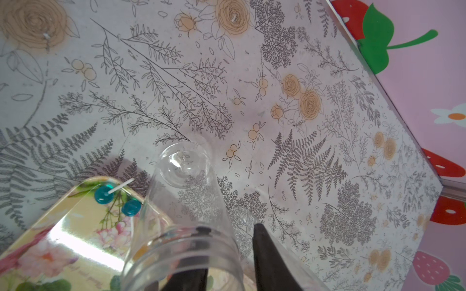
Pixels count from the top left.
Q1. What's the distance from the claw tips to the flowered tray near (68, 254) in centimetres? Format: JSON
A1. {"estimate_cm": 16.1}

